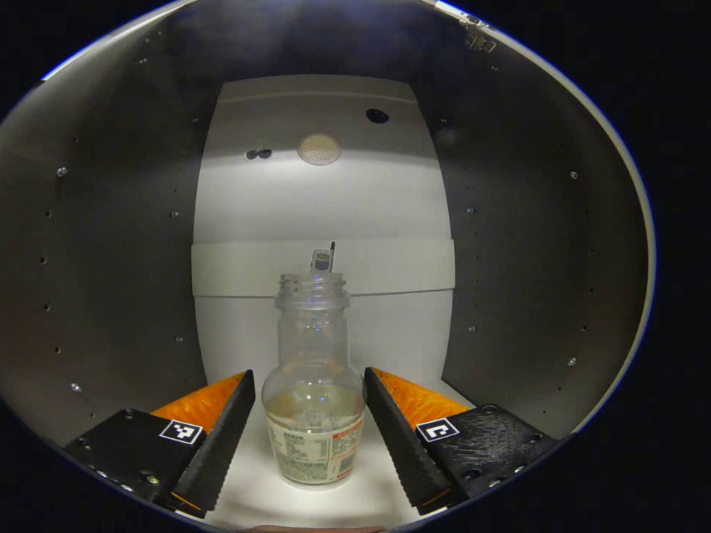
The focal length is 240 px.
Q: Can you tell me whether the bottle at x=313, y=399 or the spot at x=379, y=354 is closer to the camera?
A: The bottle at x=313, y=399
